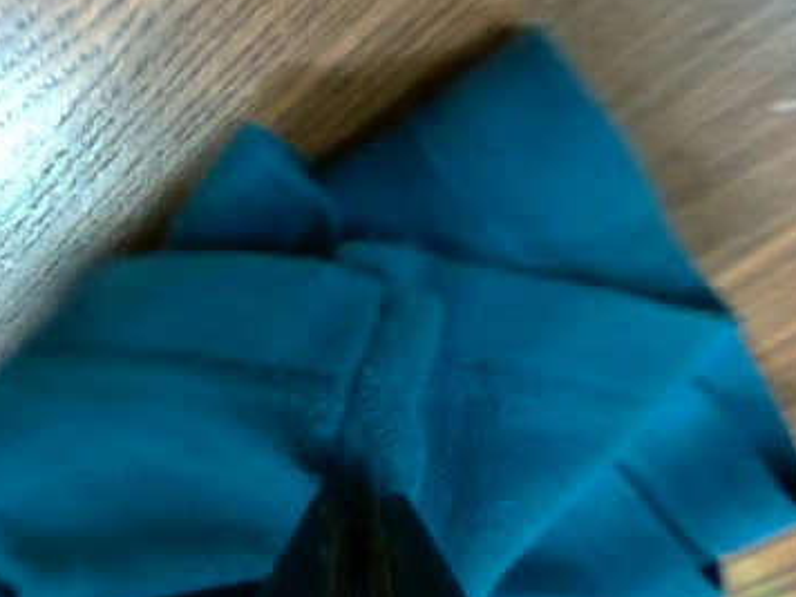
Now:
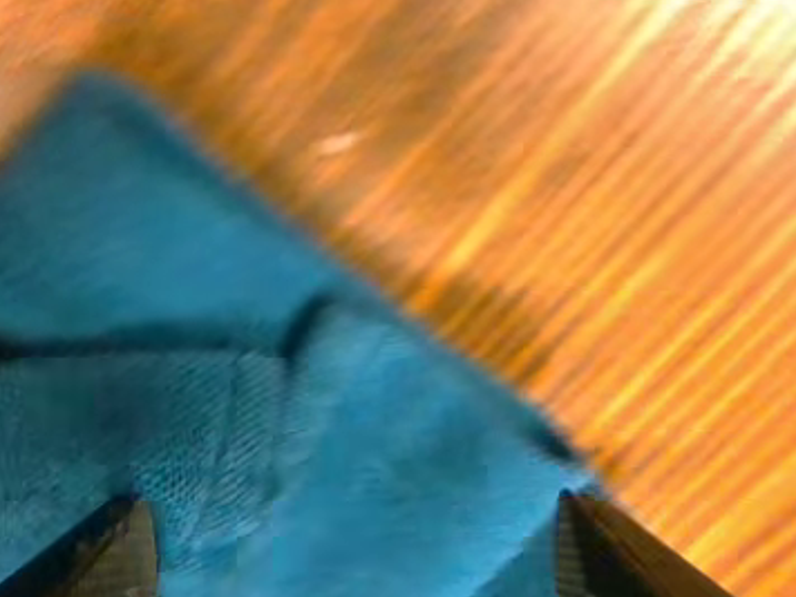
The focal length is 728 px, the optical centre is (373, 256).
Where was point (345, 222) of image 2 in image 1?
[761, 167]
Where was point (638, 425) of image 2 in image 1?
out of view
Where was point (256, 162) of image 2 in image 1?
[721, 107]
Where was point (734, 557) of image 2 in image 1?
out of view
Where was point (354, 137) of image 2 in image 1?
out of view
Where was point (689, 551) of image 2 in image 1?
out of view
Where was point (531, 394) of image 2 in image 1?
out of view
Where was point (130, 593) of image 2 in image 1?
on the gripper
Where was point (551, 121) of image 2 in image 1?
out of view
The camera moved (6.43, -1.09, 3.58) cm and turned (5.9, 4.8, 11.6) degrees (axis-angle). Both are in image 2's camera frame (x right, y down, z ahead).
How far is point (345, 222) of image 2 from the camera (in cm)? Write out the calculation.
In image 1: (761, 167)
Lens distortion: small
Without the rotation = (761, 167) rotated by (-5.9, -4.8, -11.6) degrees = (665, 178)
Disparity in x = 665 - 345 = 320 px
Pixels from centre = 665 - 373 = 292 px
Depth = (focal length * move right - pixels from centre * move ahead) / disparity = (728 * 6.43 - 292 * 3.58) / 320 = (4681.04 - 1045.36) / 320 = 3635.68 / 320 = 11.4 cm
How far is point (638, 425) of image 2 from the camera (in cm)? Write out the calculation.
In image 1: out of view, so can't triangulate
Estimated depth ≈ 15.0 cm
